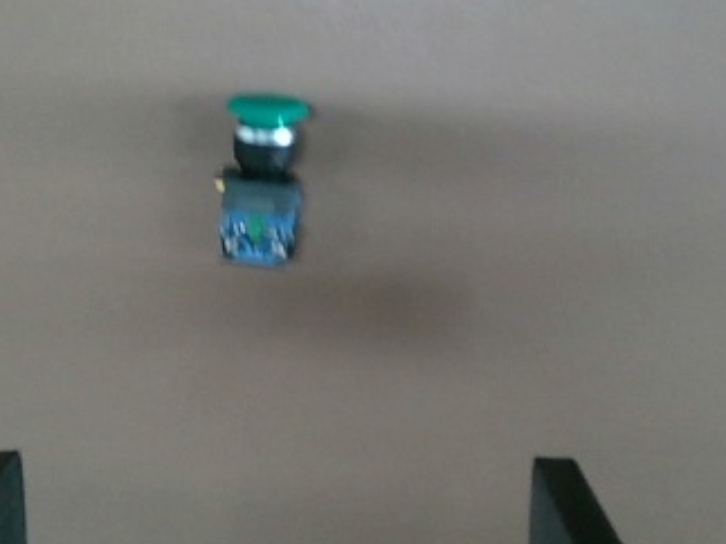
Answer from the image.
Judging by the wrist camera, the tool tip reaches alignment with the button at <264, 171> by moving up.
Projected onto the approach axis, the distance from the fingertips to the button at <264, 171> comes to 24.8 centimetres.
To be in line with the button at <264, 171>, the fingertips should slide 2.4 centimetres to the left.
